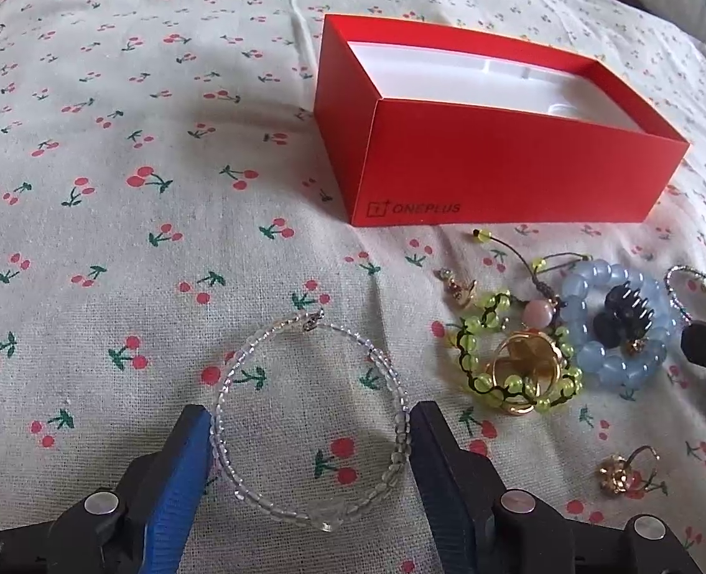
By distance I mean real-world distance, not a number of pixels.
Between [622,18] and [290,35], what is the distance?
0.478m

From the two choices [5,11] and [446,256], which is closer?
[446,256]

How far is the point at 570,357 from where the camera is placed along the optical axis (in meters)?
0.153

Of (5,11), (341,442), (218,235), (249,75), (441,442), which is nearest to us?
(441,442)

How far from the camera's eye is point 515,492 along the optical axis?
0.078 m

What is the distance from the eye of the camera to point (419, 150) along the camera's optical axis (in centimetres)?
16.1

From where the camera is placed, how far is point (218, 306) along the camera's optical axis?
0.464 ft

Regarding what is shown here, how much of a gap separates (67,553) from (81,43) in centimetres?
31.4

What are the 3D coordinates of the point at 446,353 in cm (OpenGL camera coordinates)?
(3.2, -2.2, -15.2)

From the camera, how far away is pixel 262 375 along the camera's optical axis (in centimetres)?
13.2

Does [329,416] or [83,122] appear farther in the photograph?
[83,122]

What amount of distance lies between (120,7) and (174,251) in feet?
0.939

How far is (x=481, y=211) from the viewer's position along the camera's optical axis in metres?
0.193

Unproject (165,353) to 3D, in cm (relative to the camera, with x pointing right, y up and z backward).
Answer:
(-5.6, -2.0, -12.9)

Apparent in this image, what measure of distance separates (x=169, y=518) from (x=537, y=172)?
0.181m

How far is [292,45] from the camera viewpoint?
270 mm

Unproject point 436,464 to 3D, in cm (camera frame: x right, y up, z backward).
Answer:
(1.9, -3.8, -9.3)

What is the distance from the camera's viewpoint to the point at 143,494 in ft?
0.242

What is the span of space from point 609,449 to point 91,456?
164 millimetres

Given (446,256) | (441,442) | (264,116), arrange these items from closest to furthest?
(441,442), (446,256), (264,116)

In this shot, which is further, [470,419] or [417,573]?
[470,419]

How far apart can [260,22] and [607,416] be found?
0.316 metres

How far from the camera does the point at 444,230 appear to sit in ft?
0.628
